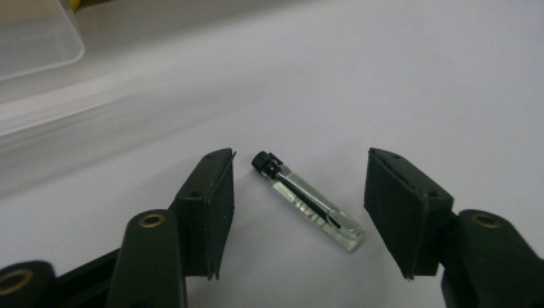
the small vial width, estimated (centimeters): 1.0
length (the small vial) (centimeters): 5.3
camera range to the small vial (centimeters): 11.0
